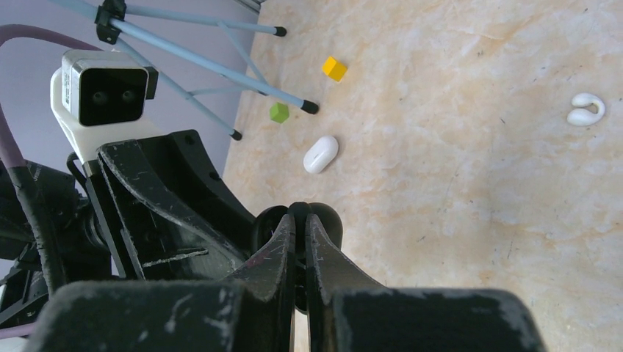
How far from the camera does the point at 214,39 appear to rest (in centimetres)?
76.0

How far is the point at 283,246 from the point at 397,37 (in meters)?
0.415

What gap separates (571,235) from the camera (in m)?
0.254

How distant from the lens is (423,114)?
1.243ft

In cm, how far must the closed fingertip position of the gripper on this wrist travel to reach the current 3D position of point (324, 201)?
32.6

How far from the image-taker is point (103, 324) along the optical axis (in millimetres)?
31

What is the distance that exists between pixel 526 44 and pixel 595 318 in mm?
248

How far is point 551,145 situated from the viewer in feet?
0.907

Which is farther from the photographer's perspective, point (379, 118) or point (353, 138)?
point (353, 138)

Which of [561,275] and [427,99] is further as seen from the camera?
[427,99]

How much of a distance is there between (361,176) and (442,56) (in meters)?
0.177

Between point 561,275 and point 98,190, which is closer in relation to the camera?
point 98,190

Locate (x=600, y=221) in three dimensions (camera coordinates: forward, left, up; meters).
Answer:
(0.243, -0.224, -0.033)

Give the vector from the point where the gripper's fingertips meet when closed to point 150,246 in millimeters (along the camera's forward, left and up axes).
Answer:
(47, 96, -22)

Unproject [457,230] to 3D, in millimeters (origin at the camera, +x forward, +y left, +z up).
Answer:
(323, -149, -54)

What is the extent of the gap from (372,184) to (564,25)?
247mm

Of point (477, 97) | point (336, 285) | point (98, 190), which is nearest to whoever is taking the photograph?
point (336, 285)

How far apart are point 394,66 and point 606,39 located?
214 millimetres

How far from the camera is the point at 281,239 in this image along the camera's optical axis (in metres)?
0.110

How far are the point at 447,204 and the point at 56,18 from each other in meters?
0.717

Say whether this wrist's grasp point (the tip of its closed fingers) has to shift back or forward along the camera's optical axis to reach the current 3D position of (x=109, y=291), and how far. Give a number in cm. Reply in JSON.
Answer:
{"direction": "back", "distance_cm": 11.6}

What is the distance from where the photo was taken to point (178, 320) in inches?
1.23

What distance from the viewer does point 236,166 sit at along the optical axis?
70.2 cm

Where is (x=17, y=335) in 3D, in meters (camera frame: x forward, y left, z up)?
(0.244, 0.228, -0.122)

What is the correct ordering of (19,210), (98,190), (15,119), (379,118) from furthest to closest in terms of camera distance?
(15,119) > (379,118) > (19,210) > (98,190)

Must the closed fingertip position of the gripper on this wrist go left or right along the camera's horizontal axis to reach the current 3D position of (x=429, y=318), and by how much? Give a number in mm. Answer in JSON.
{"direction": "right", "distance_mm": 16}

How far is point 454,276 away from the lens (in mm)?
315
